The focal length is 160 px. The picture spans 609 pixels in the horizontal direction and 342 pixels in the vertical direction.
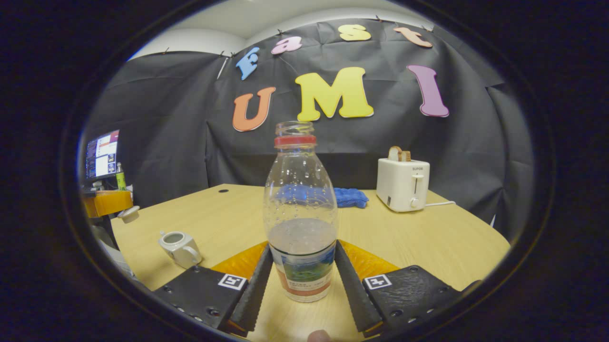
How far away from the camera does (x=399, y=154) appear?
0.411 meters

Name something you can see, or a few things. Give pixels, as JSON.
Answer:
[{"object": "open teapot", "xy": [178, 246]}, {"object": "water bottle", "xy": [300, 223]}, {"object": "lid", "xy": [128, 214]}]

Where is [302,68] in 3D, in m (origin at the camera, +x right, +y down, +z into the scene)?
(-0.019, -0.647, 0.629)

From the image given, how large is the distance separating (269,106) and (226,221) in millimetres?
668

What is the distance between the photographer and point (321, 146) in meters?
0.630

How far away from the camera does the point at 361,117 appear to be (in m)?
0.546

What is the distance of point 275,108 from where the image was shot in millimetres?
707

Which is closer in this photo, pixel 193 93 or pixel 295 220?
pixel 295 220

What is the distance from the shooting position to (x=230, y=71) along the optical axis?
862 mm

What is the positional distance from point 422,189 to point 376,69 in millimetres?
608

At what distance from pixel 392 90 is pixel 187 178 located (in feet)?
4.373

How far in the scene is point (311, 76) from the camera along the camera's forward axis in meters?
0.611

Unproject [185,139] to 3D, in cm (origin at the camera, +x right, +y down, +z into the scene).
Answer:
(-86.0, -28.7, 81.0)

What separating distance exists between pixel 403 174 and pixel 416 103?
14.90 inches

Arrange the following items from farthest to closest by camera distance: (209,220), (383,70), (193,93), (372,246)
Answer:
(193,93), (383,70), (209,220), (372,246)

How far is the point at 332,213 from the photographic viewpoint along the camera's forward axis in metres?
0.105

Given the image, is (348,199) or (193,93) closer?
(348,199)

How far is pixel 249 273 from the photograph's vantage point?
75 millimetres
